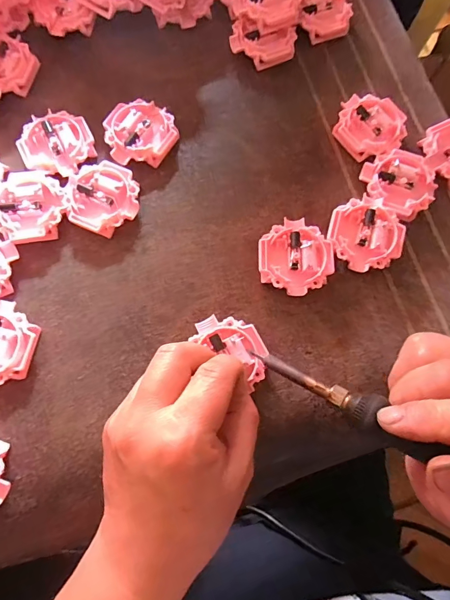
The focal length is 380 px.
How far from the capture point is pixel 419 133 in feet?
1.02

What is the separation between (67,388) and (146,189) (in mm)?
154

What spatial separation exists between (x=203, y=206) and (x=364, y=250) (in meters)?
0.12

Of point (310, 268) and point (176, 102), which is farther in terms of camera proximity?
point (176, 102)

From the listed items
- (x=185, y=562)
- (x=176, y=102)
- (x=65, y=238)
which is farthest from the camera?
(x=176, y=102)

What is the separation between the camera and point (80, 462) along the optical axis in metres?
0.24

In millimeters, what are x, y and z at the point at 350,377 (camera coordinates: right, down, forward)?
(86, 53, 258)

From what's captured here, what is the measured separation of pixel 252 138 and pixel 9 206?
0.19 meters

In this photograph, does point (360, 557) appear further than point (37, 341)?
Yes

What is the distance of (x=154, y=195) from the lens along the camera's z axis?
0.29 meters

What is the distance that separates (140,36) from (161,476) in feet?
1.15

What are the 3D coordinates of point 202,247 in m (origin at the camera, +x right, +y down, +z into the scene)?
(-0.016, -0.039, 0.279)

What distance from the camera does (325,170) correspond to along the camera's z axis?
30.2 centimetres

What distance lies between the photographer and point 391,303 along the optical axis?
10.75 inches

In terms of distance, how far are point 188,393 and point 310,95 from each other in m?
0.27

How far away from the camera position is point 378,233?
0.27 m

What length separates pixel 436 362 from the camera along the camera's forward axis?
0.608 feet

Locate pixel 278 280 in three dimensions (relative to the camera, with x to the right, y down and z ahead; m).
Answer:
(0.037, -0.014, 0.262)

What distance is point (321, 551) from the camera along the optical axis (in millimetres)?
305

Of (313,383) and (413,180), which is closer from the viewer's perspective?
(313,383)

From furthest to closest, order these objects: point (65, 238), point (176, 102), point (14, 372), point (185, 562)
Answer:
point (176, 102)
point (65, 238)
point (14, 372)
point (185, 562)

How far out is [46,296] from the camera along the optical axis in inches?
10.44
